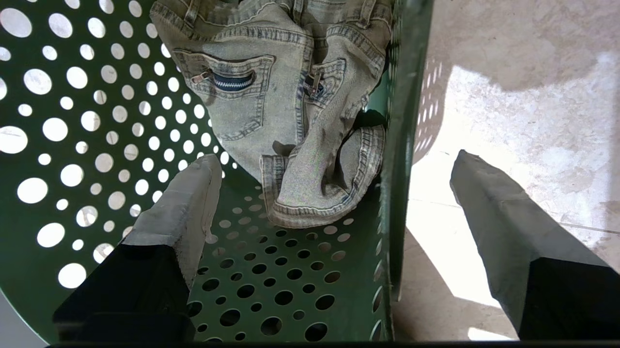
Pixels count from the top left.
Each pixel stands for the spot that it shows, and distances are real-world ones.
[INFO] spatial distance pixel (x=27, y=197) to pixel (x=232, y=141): 226 mm
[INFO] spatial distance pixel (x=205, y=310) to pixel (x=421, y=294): 364 mm
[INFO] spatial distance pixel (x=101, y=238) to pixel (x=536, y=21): 499 mm
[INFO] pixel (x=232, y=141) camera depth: 419 mm
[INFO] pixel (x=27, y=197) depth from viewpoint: 230 mm
